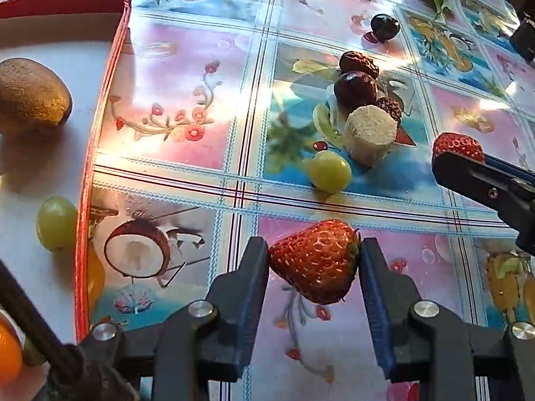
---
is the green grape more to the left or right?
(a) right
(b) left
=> b
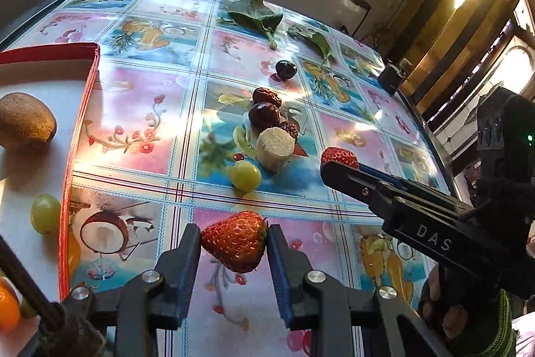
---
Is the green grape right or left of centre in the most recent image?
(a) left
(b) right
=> a
